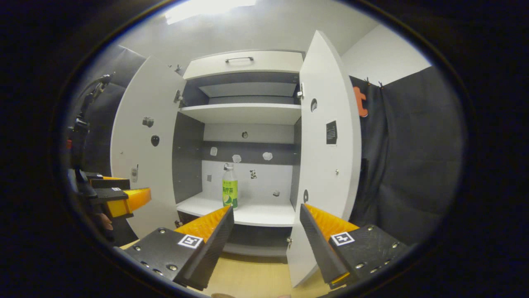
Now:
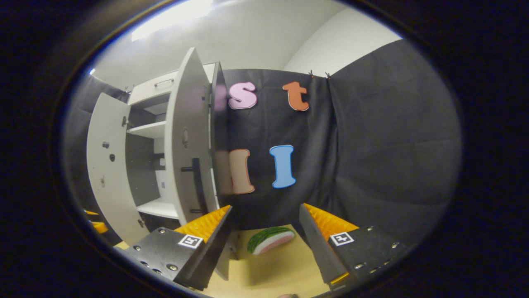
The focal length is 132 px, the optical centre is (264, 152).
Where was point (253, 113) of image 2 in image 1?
hidden
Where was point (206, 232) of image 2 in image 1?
on the gripper
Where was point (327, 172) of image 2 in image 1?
[374, 179]
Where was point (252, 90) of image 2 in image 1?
hidden
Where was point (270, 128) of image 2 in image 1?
hidden
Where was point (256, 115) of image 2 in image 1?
hidden
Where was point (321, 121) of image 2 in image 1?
[377, 130]
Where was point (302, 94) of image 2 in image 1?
[362, 100]
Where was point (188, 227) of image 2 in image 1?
on the gripper
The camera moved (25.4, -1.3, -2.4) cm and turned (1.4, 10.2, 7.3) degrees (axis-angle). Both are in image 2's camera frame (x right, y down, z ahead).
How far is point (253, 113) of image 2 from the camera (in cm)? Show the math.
Same point in image 1: hidden, so can't triangulate
Depth ≈ 81.0 cm
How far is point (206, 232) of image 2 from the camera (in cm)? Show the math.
Same point in image 1: it moves with the camera, so can't triangulate
Depth ≈ 8.4 cm
